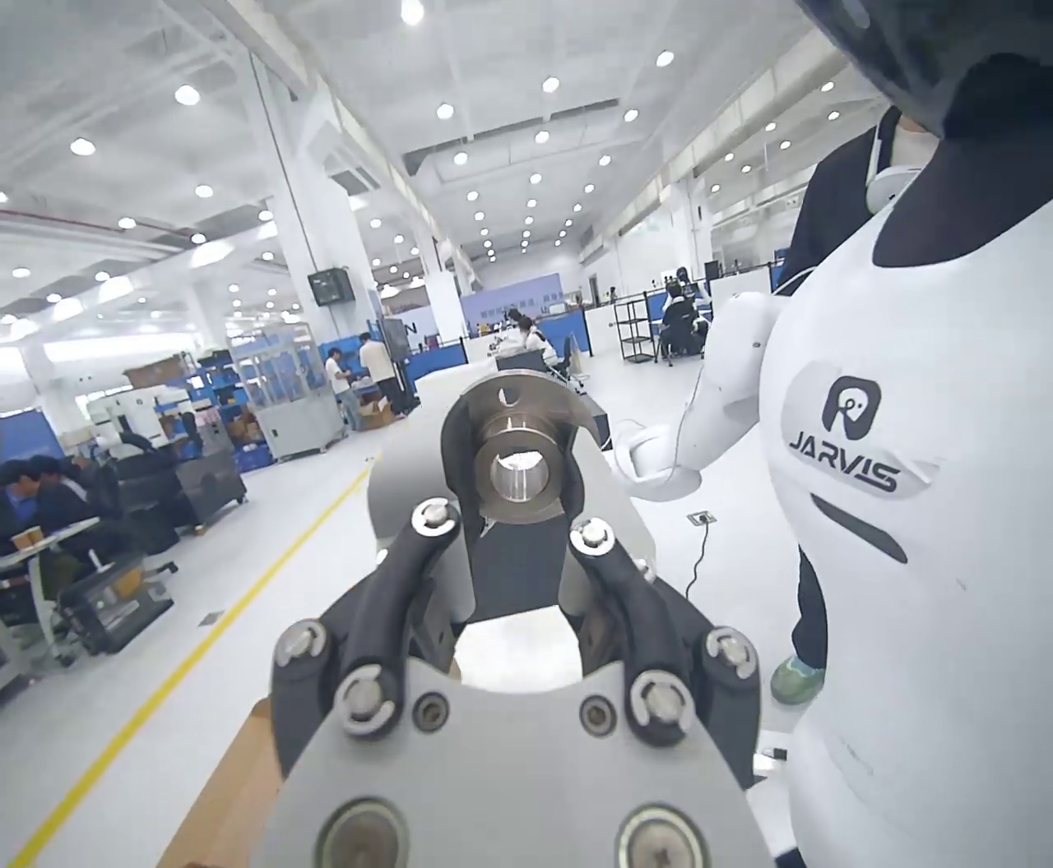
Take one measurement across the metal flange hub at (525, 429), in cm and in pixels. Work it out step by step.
True size ≈ 5.2 cm
Endpoints: (509, 371), (551, 518)
Size in pixels = √((551 − 509)² + (518 − 371)²) = 153 px
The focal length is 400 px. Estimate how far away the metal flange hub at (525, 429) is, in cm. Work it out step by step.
Distance = focal length × true size / size in pixels = 400 × 5.2 / 153 = 13.6 cm
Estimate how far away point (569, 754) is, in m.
0.056
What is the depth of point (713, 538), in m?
2.005
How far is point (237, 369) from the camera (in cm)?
568.3
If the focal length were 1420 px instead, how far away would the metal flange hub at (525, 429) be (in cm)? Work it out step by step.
Distance = focal length × true size / size in pixels = 1420 × 5.2 / 153 = 48.3 cm
